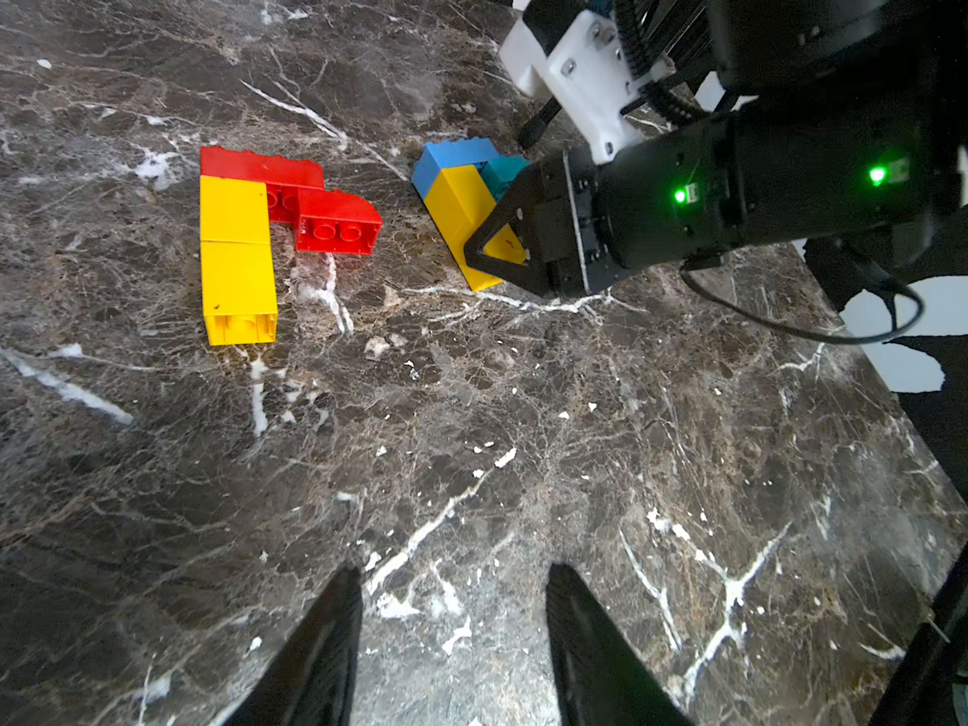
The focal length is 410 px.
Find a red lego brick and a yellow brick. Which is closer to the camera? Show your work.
Red lego brick: pixel (339, 220), depth ≈ 23.6 cm
Yellow brick: pixel (460, 202), depth ≈ 28.0 cm
Depths: 23.6 < 28.0
Closer: red lego brick
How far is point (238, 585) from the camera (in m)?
0.178
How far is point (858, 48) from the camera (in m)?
0.122
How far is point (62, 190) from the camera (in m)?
0.212
